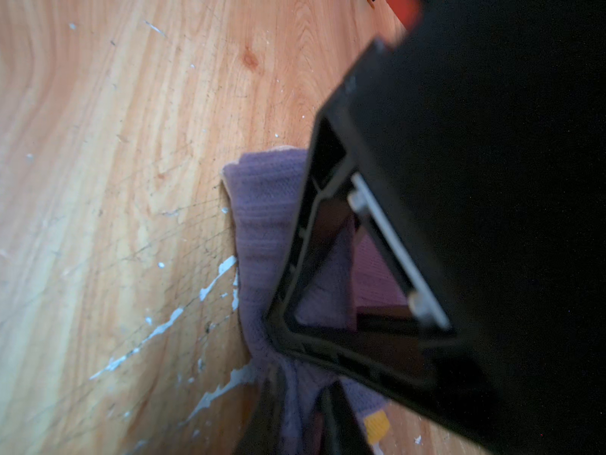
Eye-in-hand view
Need depth of the spot at pixel <16, 201> from the camera. Round it.

7 centimetres

Is the spot at pixel <254, 77> farther from the camera than the spot at pixel <169, 171>, or is it the other way around?

the spot at pixel <254, 77>

Let me know the depth of the spot at pixel <207, 27>. Round it.

14 centimetres

Not the pixel distance, the real one: how far is the spot at pixel <111, 418> from the spot at pixel <169, 171>? Round it.

8 centimetres

